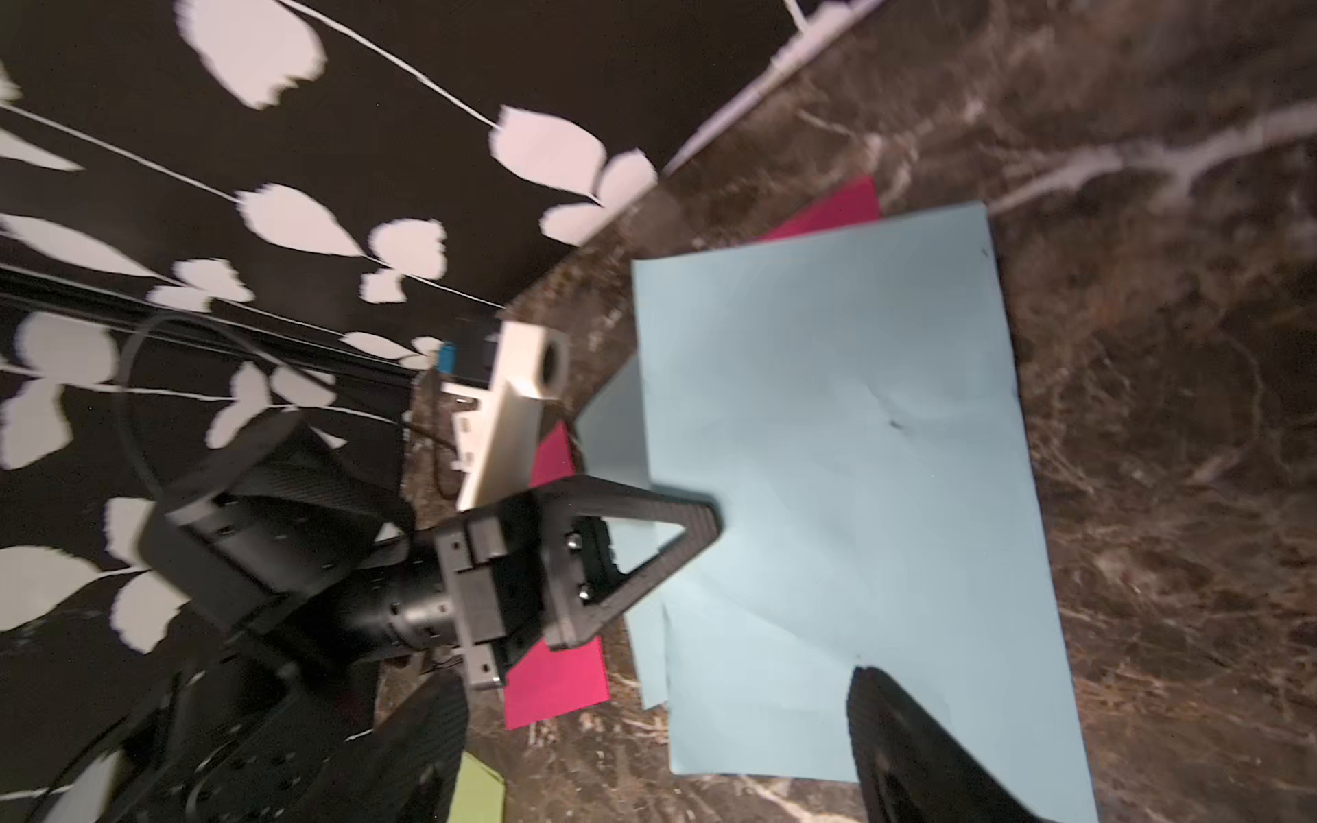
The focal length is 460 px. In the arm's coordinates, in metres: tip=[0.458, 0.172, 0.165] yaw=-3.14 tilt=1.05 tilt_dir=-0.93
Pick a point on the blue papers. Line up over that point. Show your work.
Blue papers: at (856, 463)
Spot straight below the gripper: (906, 637)
Offset right in the picture ≈ -0.004 m
Offset up in the picture ≈ 0.065 m
Picture right, in the arm's axes = (cos(yaw), sin(yaw)) = (cos(-3.14), sin(-3.14)) = (-1.000, -0.002)
Picture up, in the arm's axes = (-sin(yaw), cos(yaw)) = (0.002, -1.000)
Move = offset right · picture right + offset up · picture up = -0.004 · (-1.000, -0.002) + 0.065 · (0.002, -1.000) = (0.004, -0.065) m
New position = tip + move = (0.458, 0.172) + (0.004, -0.065) = (0.462, 0.107) m
Length of the move = √(0.004² + (-0.065)²) = 0.065 m
Lined up already (within 0.02 m)? 0.065 ≥ 0.02, so no
